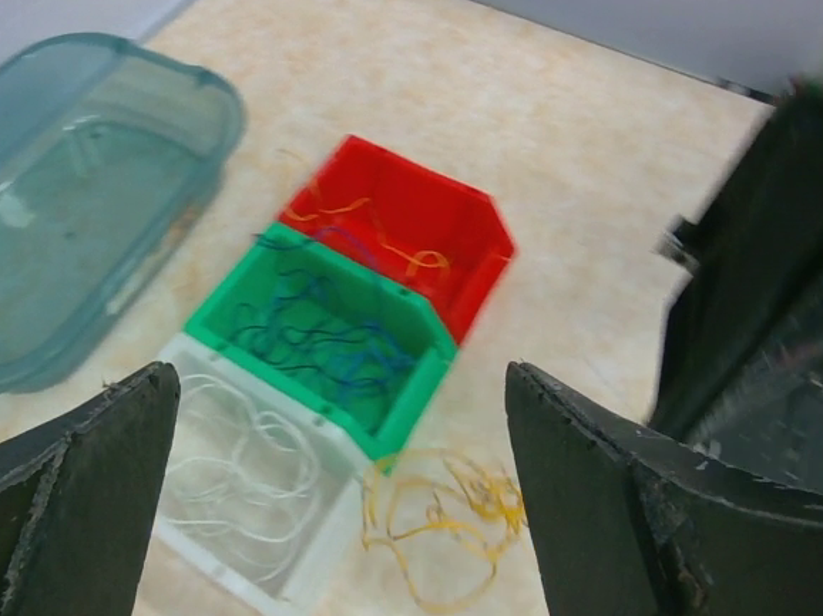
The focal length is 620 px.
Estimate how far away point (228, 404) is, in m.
0.482
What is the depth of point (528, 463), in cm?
12.8
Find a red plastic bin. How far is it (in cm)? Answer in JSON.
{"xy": [402, 218], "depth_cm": 58.2}
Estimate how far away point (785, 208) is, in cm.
18.2
